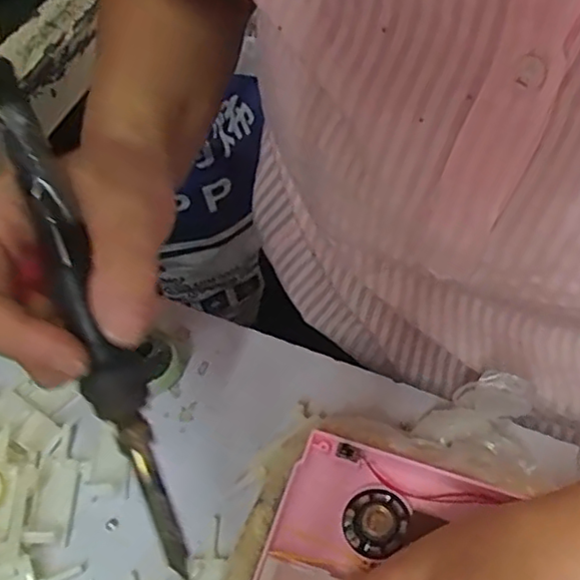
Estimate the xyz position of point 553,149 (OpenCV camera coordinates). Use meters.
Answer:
(0.093, -0.050, 0.222)

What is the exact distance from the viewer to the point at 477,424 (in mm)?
291

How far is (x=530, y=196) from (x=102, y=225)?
0.154 metres

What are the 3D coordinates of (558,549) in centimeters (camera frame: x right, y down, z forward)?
(8.4, 8.1, 18.8)

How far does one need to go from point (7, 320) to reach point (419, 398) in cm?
20.5

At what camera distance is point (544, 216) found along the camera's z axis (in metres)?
0.225

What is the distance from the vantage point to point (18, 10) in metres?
0.574

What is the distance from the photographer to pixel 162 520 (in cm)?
21.1

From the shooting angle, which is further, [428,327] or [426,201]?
[428,327]

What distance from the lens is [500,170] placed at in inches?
9.20

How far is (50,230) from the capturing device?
0.746ft

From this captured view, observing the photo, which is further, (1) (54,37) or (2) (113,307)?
(1) (54,37)

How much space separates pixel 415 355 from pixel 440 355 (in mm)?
16

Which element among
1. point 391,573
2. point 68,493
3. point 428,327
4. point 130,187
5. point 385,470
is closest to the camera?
point 391,573

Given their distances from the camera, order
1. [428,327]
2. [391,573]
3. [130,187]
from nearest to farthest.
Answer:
[391,573]
[130,187]
[428,327]

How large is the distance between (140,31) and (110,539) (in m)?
0.262

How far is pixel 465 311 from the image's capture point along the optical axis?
0.337 m

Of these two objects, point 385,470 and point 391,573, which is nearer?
point 391,573

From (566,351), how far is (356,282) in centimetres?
12.2

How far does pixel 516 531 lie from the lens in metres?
0.196

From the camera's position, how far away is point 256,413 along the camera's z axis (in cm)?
33.0

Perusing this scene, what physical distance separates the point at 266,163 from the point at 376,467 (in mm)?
218

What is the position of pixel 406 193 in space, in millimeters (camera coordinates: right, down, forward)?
(47, -38, 252)
